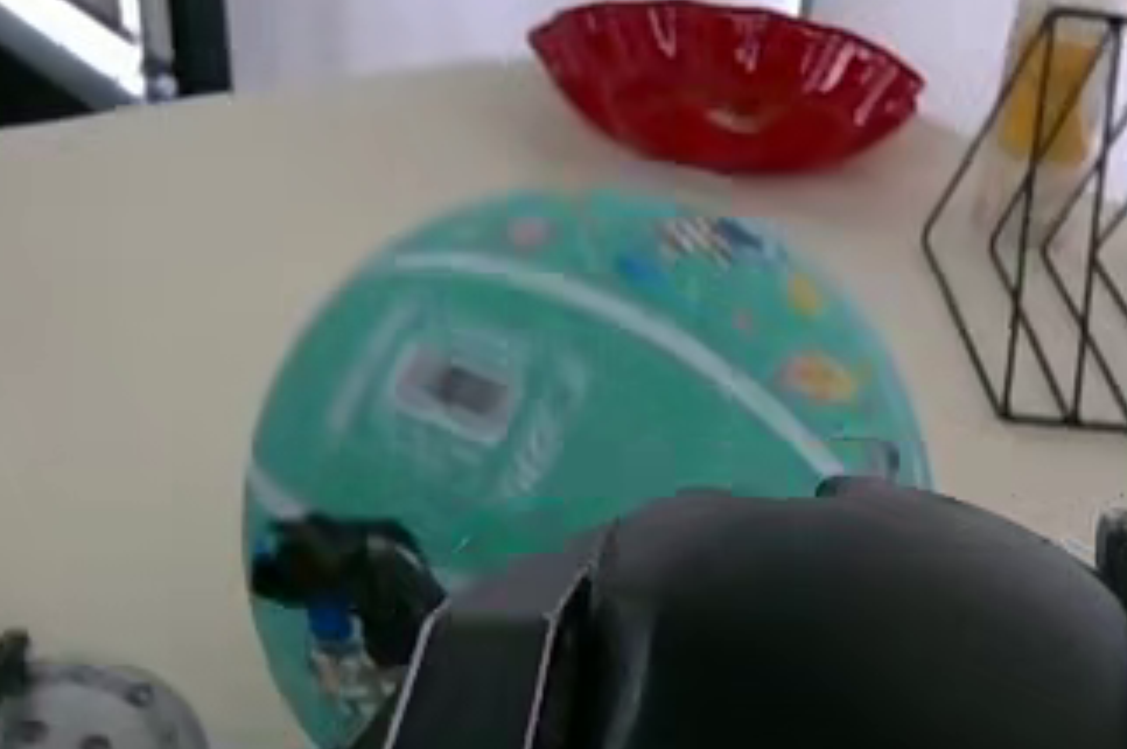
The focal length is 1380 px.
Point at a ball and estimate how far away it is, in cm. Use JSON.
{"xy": [558, 358], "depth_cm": 28.3}
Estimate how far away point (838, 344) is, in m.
0.307
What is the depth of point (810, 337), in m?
0.301
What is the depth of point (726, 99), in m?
0.932
